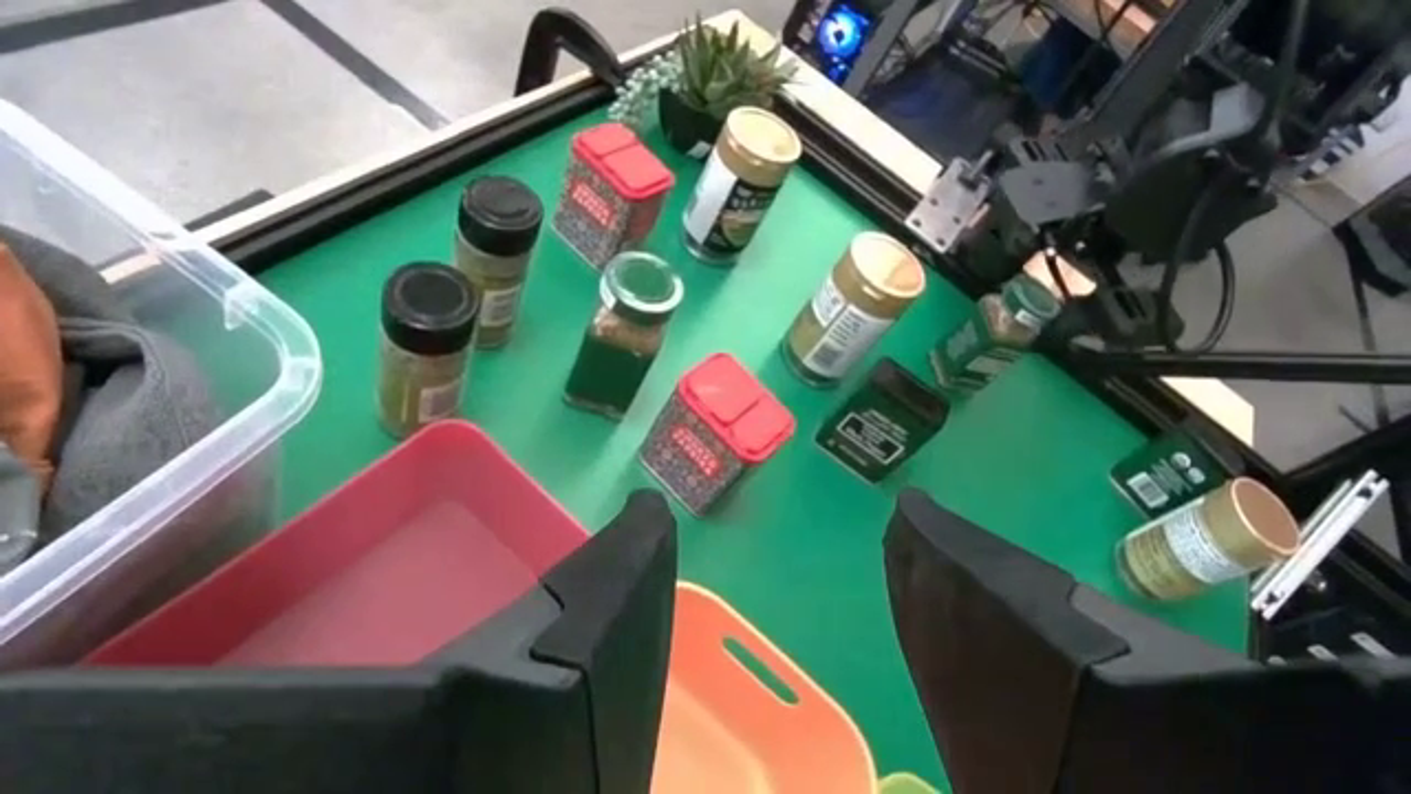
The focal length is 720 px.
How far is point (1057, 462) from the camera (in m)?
0.620
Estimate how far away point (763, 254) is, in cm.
62.2
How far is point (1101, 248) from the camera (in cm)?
47.8
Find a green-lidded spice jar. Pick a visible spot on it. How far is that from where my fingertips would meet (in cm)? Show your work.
Where the fingertips would meet: pixel (778, 528), depth ≈ 11.0 cm
Green-lidded spice jar: pixel (977, 351), depth ≈ 58.3 cm
Forward = object depth − fingertip depth = 58.3 − 11.0 = 47.3 cm
Right of the fingertips ≈ 20.7 cm
Down from the fingertips ≈ -6.2 cm
Total distance = √(forward² + right² + down²) = √(47.3² + 20.7² + (-6.2)²) = 52.0 cm
